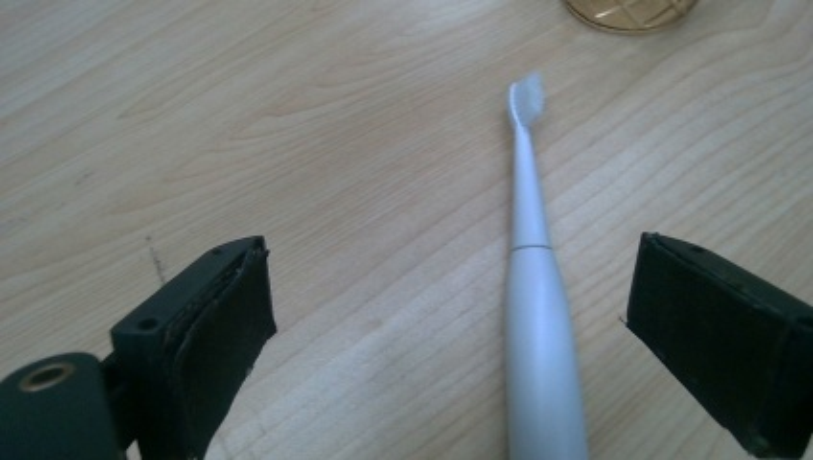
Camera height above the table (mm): 173
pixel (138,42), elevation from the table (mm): 0
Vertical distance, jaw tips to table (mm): 64
